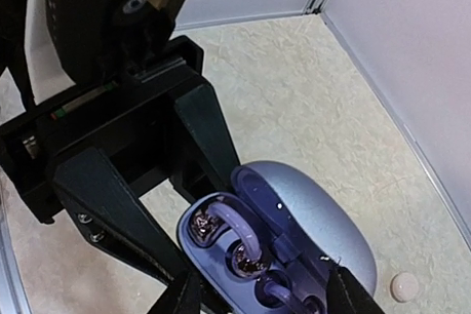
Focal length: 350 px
**Question:** How far is the blue-purple charging case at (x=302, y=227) from me, looking through this camera? Round it.
**Answer:** 4 inches

**Question:** According to the camera on the gripper, do we move up or down to point at the blue-purple charging case?
**Answer:** up

**Question:** What direction, left or right, puts the gripper in line with the blue-purple charging case?
**Answer:** right

